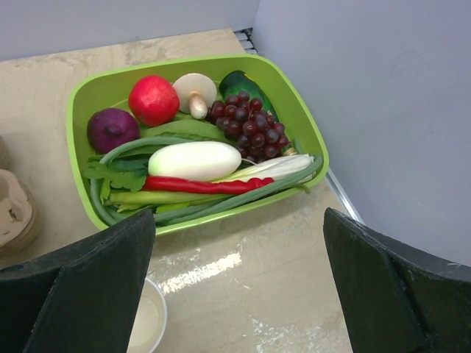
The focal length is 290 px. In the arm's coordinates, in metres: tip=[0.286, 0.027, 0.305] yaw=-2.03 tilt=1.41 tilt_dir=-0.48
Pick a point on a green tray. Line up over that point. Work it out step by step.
Green tray: at (73, 132)
Where the gripper would land: (210, 299)
Gap right in the picture: about -0.202 m
Gap up in the picture: about 0.196 m
Picture right, in the arm's axes = (cos(yaw), sin(yaw)) = (cos(-2.03), sin(-2.03)) = (-0.443, -0.896)
Picture up, in the arm's axes = (-sin(yaw), cos(yaw)) = (0.896, -0.443)
Move = gap right * picture right + gap up * picture up = -0.202 * (-0.443, -0.896) + 0.196 * (0.896, -0.443) = (0.265, 0.094) m
Target = tip + move = (0.286, 0.027) + (0.265, 0.094) = (0.551, 0.121) m
Distance to move = sqrt(0.265^2 + 0.094^2) = 0.281 m
Lined up to begin with (within 0.02 m)? 0.281 >= 0.02, so no
